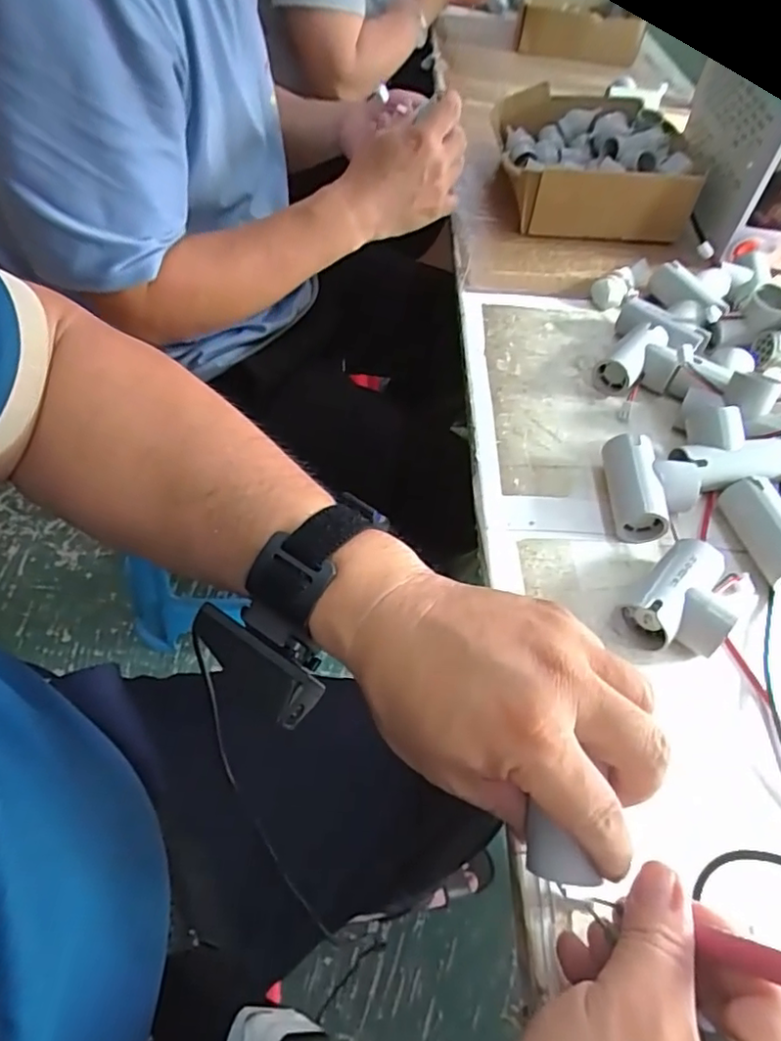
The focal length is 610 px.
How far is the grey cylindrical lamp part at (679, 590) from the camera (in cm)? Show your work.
Opposite edges: (717, 550), (654, 641)
True span ≈ 6.7 cm
Span in pixels = √((717 - 654)² + (641 - 550)²) = 111 px
Distance from the camera = focal length × true span / span in pixels = 610 × 6.7 / 111 = 36.8 cm
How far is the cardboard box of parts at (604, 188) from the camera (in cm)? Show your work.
Opposite edges: (505, 175), (703, 175)
True span ≈ 23.7 cm
Span in pixels = 703 - 505 = 198 px
Distance from the camera = focal length × true span / span in pixels = 610 × 23.7 / 198 = 73.0 cm
